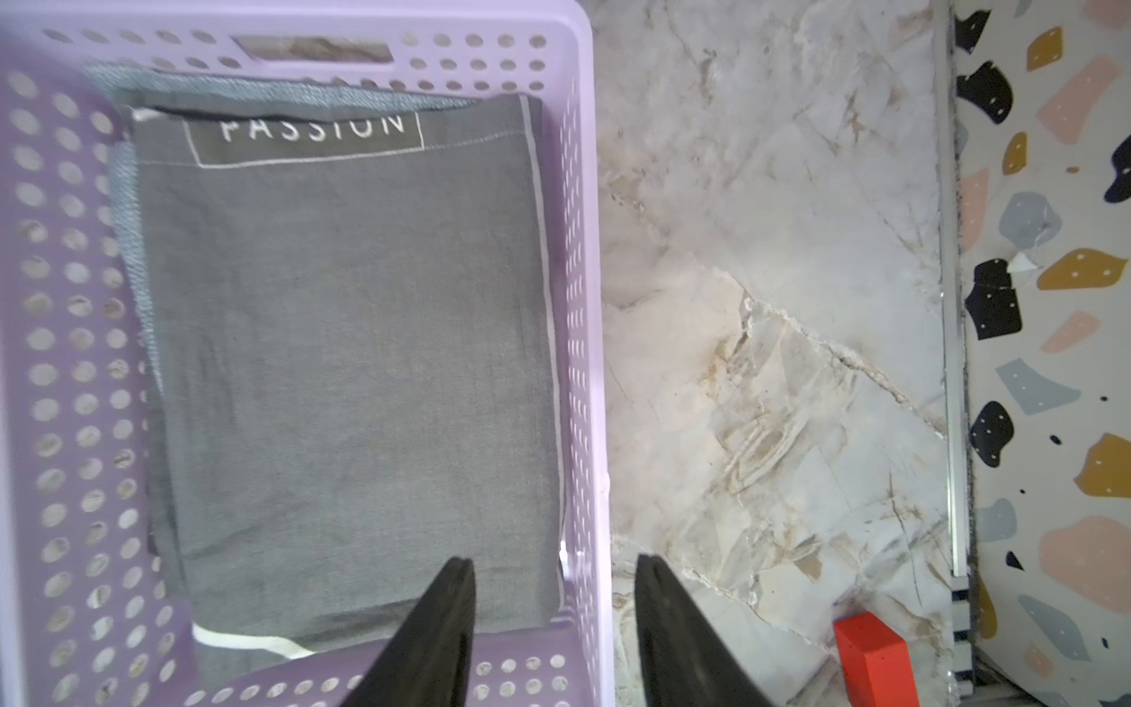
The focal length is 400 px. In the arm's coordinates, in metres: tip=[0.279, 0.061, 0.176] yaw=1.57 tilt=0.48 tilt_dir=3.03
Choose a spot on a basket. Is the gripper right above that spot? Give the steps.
Basket: pixel (96, 637)
Spot straight below the gripper: (548, 457)
Error right in the image ~ -0.200 m
Error up in the image ~ -0.066 m
Image right, in the arm's axes = (cos(yaw), sin(yaw)) = (cos(1.57), sin(1.57)) = (0.001, 1.000)
Image up, in the arm's axes = (-sin(yaw), cos(yaw)) = (-1.000, 0.001)
Move = error right * image right + error up * image up = -0.200 * (0.001, 1.000) + (-0.066) * (-1.000, 0.001) = (0.066, -0.200) m
New position = tip + move = (0.279, 0.061) + (0.066, -0.200) = (0.345, -0.139) m
Length of the move = sqrt(0.066**2 + (-0.200)**2) = 0.211 m
Lined up (within 0.02 m)? 0.211 >= 0.02, so no
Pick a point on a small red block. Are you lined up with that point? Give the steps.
Small red block: pixel (873, 649)
Spot straight below the gripper: (548, 457)
Error right in the image ~ 0.211 m
Error up in the image ~ -0.125 m
Image right, in the arm's axes = (cos(yaw), sin(yaw)) = (cos(1.57), sin(1.57)) = (0.001, 1.000)
Image up, in the arm's axes = (-sin(yaw), cos(yaw)) = (-1.000, 0.001)
Move = error right * image right + error up * image up = 0.211 * (0.001, 1.000) + (-0.125) * (-1.000, 0.001) = (0.125, 0.211) m
New position = tip + move = (0.279, 0.061) + (0.125, 0.211) = (0.404, 0.272) m
Length of the move = sqrt(0.125**2 + 0.211**2) = 0.245 m
Lined up (within 0.02 m)? 0.245 >= 0.02, so no
